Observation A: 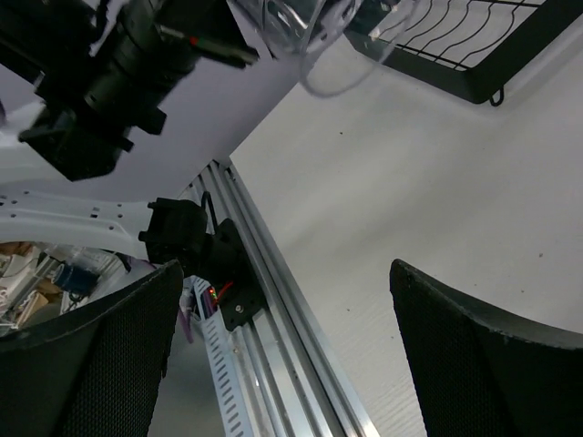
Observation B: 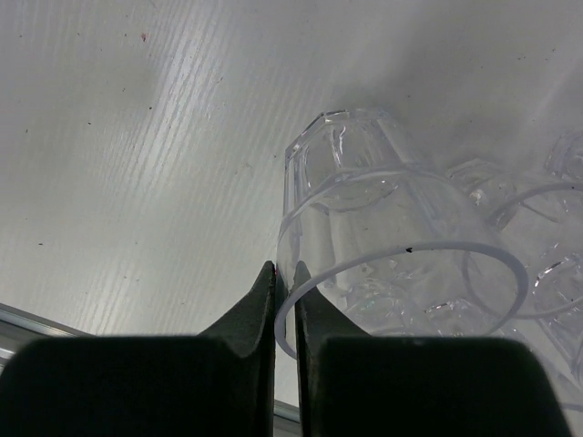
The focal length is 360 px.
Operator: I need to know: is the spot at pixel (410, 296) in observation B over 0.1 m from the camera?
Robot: yes
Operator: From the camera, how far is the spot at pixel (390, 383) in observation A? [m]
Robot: 0.324
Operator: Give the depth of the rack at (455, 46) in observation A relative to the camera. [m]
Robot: 0.470
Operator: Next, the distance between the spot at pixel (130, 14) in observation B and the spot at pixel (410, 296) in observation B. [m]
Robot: 0.215
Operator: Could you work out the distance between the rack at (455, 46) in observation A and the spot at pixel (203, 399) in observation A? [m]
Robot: 0.574
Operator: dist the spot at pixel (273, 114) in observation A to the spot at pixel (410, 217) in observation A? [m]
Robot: 0.412
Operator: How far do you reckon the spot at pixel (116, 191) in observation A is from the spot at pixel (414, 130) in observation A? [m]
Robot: 0.609
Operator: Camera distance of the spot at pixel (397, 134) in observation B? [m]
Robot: 0.191
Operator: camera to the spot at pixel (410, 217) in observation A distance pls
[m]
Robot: 0.393
